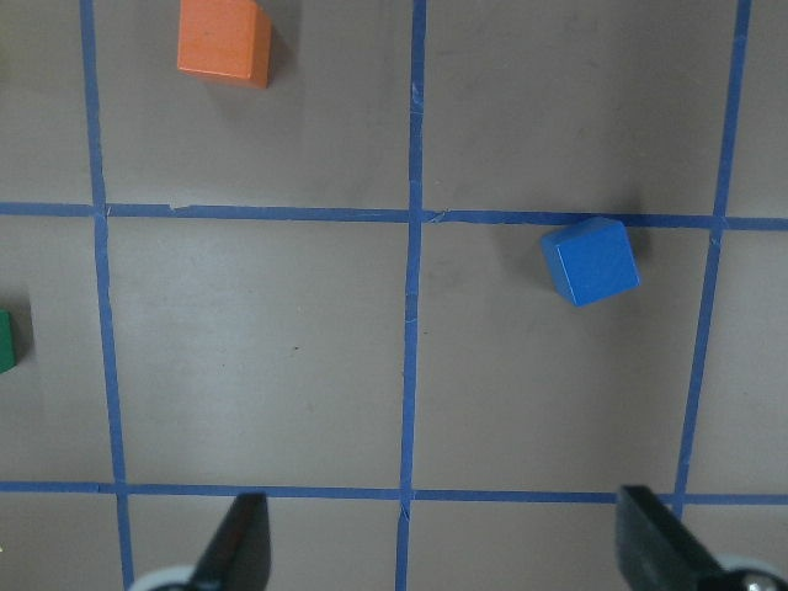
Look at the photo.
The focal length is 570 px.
Q1. Operator question: is the green block located at x=6, y=341 on the right of the gripper?
A1. nope

Q2. How far in the gripper's pointing direction does the green block located at x=6, y=341 lie beyond the fingertips (cm)?
A2. 29.8

